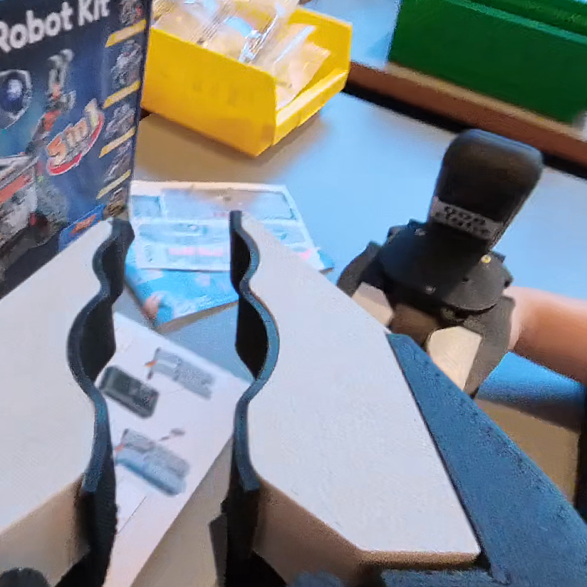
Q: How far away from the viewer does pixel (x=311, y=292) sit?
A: Somewhere near 10.7 cm.
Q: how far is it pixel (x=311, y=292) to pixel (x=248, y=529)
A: Looks like 4.5 cm.
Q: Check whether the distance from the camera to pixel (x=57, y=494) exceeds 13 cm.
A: No.
